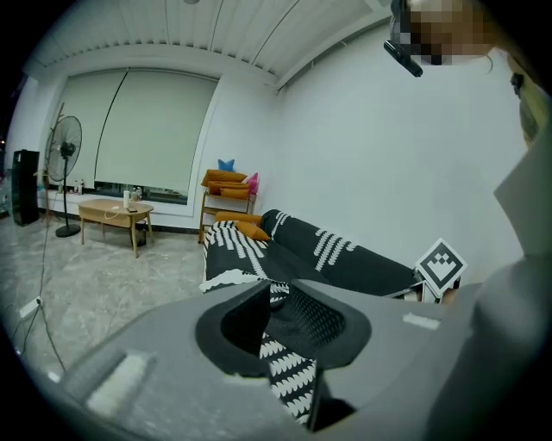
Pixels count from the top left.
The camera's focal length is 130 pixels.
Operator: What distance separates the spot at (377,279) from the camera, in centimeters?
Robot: 50.8 cm.
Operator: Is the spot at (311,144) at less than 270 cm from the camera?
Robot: Yes.
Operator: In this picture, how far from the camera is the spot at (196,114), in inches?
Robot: 54.2 in.
